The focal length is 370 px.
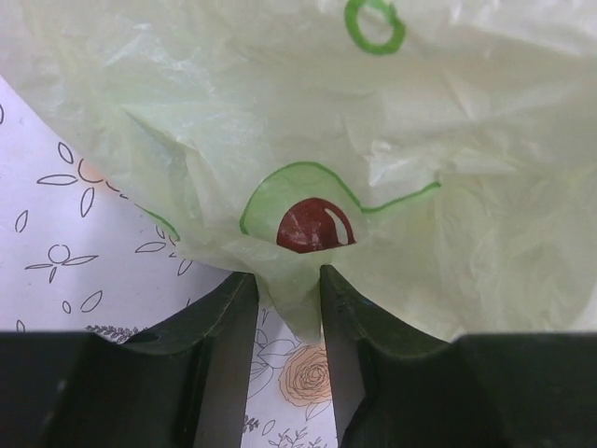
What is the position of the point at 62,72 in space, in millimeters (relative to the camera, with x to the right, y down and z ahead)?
(-69, -47, 109)

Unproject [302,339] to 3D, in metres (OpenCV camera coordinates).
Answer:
(0.005, 0.051, 0.166)

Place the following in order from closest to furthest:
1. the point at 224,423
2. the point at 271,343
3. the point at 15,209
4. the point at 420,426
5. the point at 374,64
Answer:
the point at 420,426 < the point at 224,423 < the point at 15,209 < the point at 374,64 < the point at 271,343

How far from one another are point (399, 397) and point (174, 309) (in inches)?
4.42

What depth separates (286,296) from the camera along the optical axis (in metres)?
0.154

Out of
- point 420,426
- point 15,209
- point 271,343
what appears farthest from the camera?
point 271,343

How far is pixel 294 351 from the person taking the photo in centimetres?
17.1

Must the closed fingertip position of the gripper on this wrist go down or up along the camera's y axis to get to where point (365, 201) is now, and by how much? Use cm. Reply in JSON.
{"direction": "up", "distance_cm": 2.9}

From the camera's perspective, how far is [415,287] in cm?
17.9

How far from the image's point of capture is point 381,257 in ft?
0.531

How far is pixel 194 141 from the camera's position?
0.127 meters

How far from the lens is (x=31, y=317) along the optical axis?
12.5cm

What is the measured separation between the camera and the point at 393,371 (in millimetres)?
44

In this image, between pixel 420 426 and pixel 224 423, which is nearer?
pixel 420 426

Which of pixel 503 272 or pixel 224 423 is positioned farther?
pixel 503 272

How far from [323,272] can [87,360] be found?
0.340 feet

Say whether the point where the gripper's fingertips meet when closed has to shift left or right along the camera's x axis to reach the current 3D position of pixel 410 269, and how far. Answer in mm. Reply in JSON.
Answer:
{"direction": "right", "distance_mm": 58}

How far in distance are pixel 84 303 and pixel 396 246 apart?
0.418 ft

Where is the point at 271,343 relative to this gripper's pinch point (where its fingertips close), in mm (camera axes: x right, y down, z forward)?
(-7, 35, 16)

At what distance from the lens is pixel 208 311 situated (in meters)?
0.092

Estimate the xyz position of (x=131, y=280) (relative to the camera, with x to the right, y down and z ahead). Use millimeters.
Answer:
(-59, 20, 134)

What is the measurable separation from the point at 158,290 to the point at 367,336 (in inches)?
3.62

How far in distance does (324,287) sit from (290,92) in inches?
2.94

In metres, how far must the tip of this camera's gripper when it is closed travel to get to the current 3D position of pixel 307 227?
0.020

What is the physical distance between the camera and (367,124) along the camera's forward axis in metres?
0.149

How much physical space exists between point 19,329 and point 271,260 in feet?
0.299

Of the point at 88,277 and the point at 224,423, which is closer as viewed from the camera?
the point at 224,423
